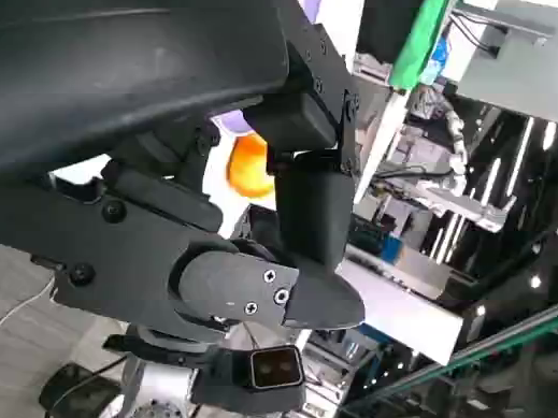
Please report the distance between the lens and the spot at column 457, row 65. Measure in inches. It's about 79 in away.
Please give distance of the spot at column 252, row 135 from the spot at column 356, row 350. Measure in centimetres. roughly 474 cm
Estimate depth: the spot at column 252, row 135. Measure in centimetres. Depth: 41 cm.
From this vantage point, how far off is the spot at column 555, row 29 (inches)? Approximately 54 in.
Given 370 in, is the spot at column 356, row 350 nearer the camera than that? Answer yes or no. Yes
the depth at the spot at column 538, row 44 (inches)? Roughly 53 in.
